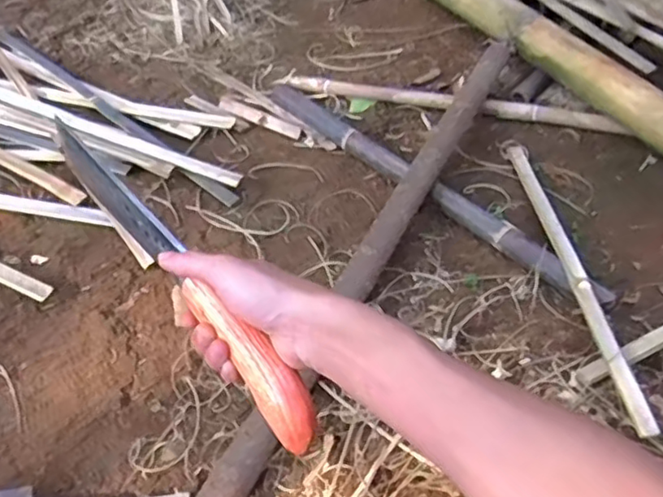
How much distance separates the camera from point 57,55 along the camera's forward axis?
62.29 inches

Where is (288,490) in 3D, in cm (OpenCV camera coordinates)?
(-6.0, 33.6, 86.2)

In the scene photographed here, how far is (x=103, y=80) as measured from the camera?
5.007ft

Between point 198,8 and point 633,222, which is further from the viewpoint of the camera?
point 198,8

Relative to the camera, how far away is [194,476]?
0.88m

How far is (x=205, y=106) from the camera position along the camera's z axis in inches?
55.97

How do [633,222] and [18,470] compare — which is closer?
[18,470]

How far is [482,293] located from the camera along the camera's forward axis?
42.74 inches

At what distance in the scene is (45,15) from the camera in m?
1.69

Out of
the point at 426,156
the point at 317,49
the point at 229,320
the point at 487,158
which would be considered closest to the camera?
the point at 229,320

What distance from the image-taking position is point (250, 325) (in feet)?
1.43

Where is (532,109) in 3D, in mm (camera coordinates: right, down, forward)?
(437, -303, 1353)

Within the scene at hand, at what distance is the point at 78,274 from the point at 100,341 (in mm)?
156

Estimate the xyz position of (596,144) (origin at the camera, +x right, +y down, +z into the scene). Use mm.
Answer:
(568, -222, 1334)

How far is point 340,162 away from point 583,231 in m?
0.50

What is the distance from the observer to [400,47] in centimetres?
153.8

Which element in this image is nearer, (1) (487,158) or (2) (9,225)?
(2) (9,225)

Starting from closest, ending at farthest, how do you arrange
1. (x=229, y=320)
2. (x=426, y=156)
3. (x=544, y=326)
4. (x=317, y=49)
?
(x=229, y=320), (x=544, y=326), (x=426, y=156), (x=317, y=49)

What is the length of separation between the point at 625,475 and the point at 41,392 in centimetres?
88.3

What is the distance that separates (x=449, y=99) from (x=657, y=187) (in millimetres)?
458

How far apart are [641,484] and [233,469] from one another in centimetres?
60.0

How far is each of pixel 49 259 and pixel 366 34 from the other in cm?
95.8

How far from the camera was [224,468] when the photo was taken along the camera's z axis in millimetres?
826
